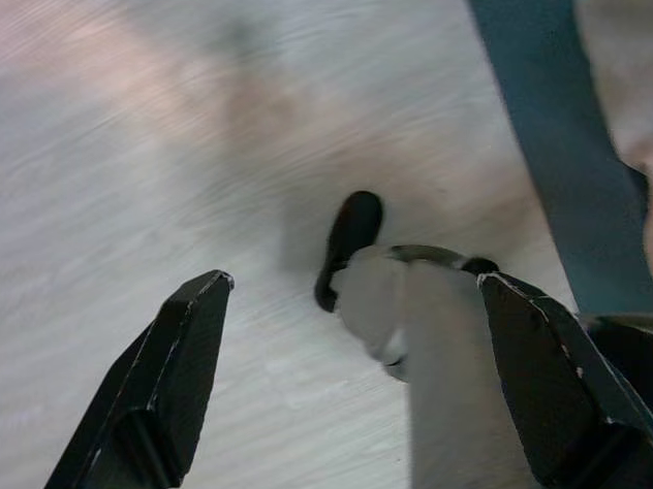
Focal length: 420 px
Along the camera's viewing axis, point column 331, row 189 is 24 inches out.
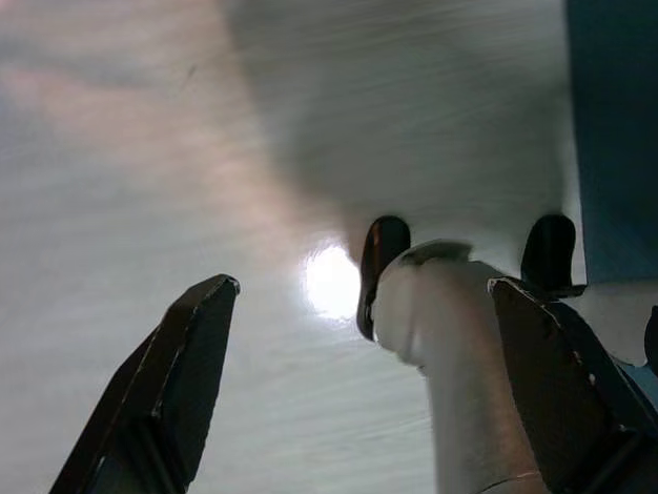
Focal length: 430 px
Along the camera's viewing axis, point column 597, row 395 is 3 inches out.
